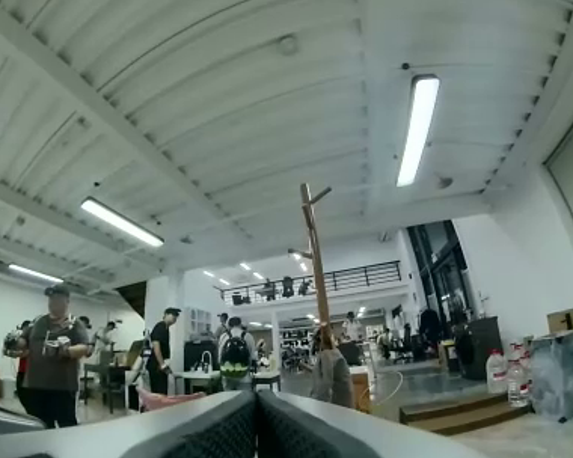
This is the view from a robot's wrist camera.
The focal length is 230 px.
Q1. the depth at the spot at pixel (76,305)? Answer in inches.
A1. 148.6 inches

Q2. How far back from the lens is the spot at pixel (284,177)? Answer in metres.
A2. 2.917 metres

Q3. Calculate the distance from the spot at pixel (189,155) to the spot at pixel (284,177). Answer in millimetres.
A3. 1166 millimetres

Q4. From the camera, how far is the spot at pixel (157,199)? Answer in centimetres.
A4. 284.0 centimetres

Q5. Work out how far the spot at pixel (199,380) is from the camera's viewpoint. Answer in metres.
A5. 3.175 metres

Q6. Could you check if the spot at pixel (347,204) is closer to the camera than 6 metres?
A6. Yep

